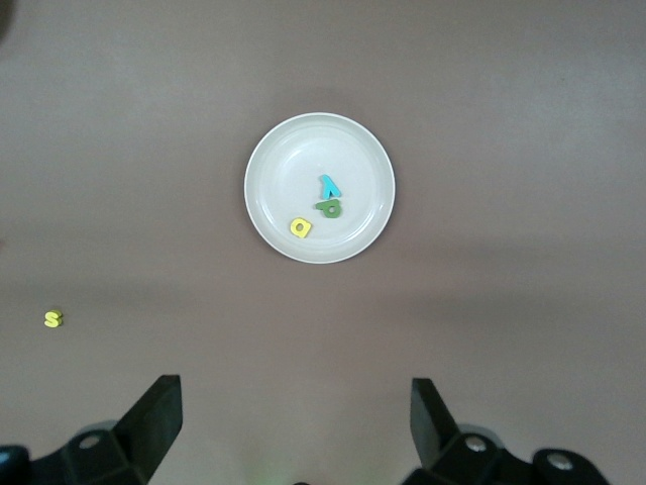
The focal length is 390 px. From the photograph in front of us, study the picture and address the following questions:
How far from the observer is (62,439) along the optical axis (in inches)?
24.95

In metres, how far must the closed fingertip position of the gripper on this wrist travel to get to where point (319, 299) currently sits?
0.411

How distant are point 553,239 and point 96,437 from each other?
23.32 inches

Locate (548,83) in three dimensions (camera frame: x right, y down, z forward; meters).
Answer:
(0.290, -0.209, 0.504)

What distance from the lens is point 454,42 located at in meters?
0.494

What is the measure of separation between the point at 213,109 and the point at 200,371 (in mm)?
388

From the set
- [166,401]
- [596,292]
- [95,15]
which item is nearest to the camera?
[166,401]

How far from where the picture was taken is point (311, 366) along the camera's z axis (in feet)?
1.964

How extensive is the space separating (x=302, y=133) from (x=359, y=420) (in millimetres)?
447

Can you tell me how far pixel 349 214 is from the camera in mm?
541

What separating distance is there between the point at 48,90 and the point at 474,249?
24.22 inches

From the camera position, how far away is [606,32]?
1.609 feet

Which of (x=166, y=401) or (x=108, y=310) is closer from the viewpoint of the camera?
(x=166, y=401)

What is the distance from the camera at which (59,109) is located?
1.691 ft

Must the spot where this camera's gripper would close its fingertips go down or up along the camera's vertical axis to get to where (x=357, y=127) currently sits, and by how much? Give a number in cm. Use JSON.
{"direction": "up", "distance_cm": 20.7}

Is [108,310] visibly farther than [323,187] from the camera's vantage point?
Yes

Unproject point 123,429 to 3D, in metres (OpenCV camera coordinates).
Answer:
(-0.059, 0.054, 0.113)

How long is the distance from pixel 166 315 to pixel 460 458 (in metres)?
0.559

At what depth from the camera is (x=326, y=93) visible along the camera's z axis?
1.671ft

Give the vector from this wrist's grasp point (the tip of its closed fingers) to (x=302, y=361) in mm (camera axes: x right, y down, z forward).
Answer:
(-25, 119, 433)

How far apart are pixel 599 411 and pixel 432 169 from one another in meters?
0.469

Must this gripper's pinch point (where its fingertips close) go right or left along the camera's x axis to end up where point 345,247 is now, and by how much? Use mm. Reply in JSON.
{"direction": "right", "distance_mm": 39}

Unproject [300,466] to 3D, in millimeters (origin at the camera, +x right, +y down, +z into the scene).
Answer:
(-42, 367, 640)

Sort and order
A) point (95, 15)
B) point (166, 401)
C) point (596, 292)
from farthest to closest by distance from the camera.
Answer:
point (596, 292) > point (95, 15) > point (166, 401)

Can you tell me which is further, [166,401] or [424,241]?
[424,241]

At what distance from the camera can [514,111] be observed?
51.2cm

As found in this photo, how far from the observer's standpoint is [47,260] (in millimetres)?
563
